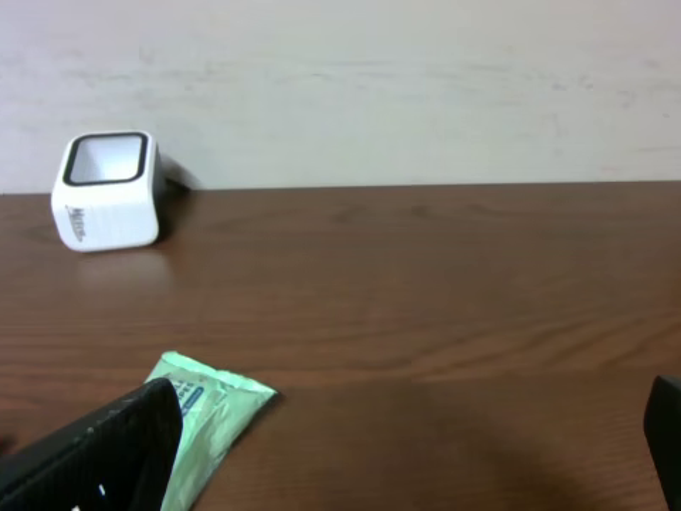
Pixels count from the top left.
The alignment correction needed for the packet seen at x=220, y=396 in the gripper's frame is 111 millimeters left and 118 millimeters down.
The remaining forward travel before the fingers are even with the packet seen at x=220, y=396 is 138 millimeters.
